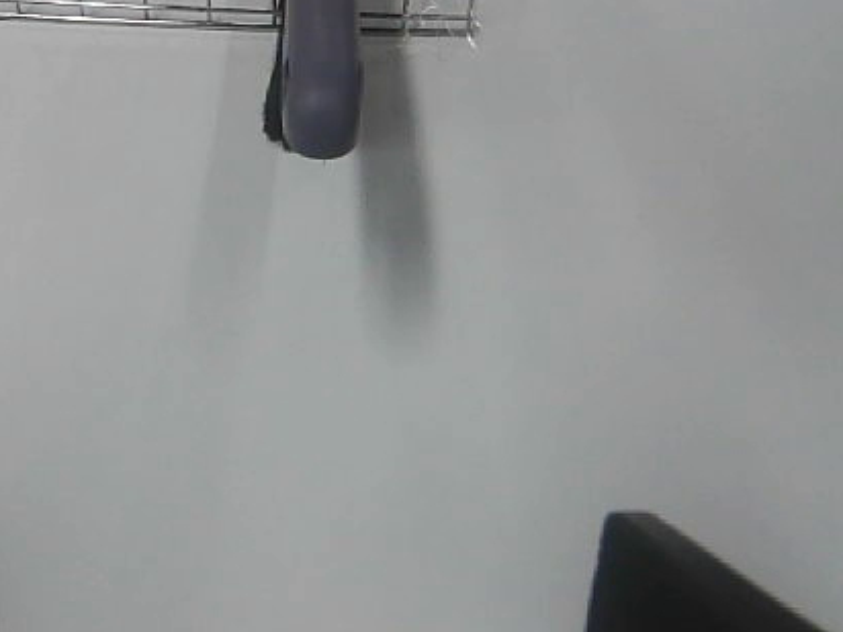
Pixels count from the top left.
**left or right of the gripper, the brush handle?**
right

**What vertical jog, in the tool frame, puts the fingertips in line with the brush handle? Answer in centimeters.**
up 4.1 centimetres

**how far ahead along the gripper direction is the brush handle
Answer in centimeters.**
about 26.3 centimetres

